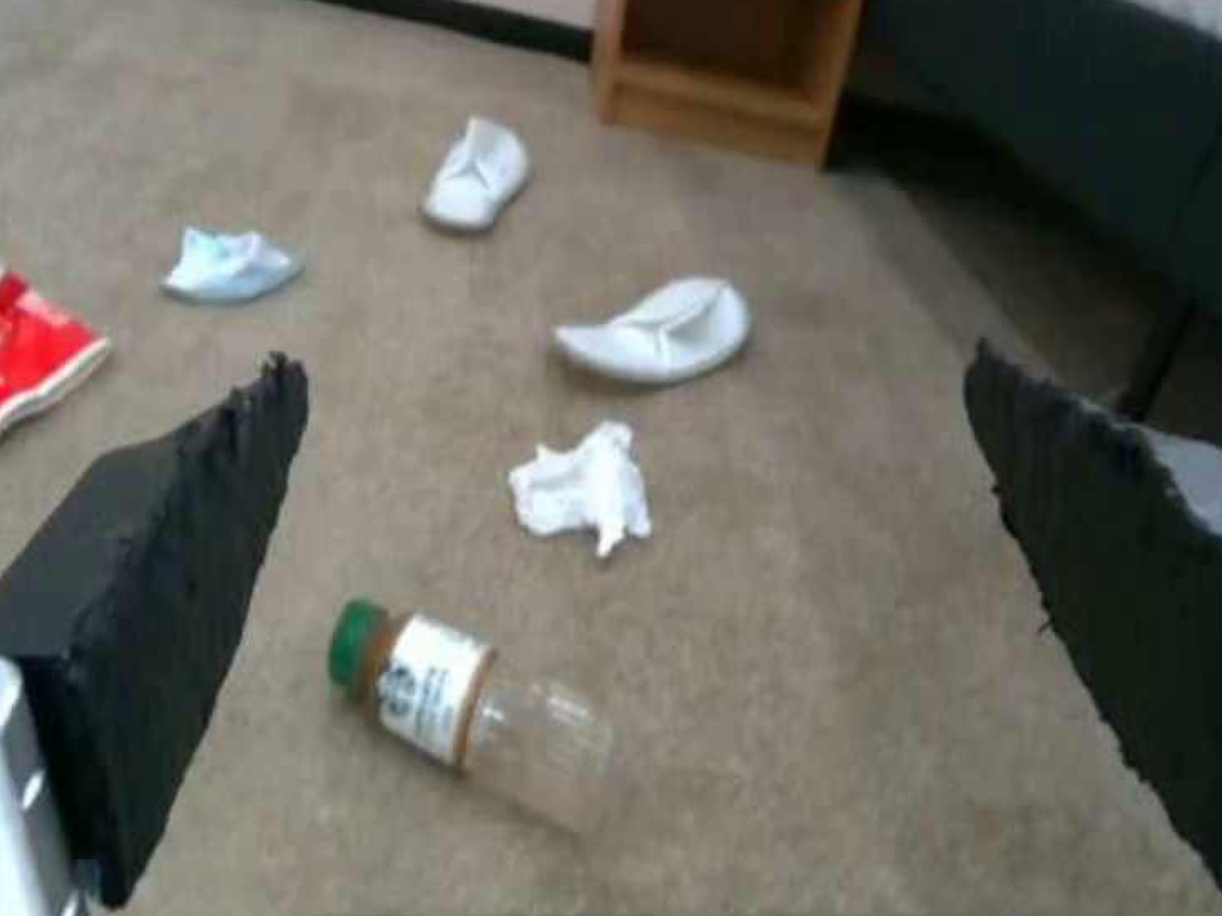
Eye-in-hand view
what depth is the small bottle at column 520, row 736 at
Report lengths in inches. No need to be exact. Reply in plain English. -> The z-distance from the camera to the small bottle at column 520, row 736 is 18 in.
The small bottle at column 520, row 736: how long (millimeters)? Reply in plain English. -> The true length of the small bottle at column 520, row 736, not its pixel size, is 165 mm.
